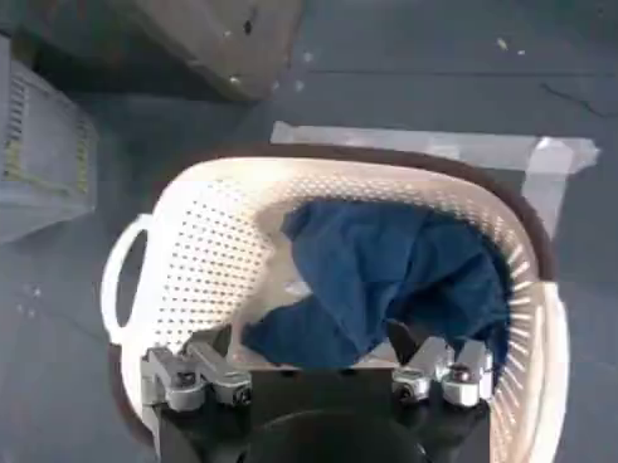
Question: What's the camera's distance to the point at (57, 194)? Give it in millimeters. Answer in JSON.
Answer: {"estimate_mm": 652}

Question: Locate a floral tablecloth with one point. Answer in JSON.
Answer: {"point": null}

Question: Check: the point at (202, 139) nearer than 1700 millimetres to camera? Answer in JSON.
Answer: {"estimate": true}

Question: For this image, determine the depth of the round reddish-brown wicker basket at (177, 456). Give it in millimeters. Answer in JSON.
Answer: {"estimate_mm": null}

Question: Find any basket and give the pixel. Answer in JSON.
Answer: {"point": [205, 227]}

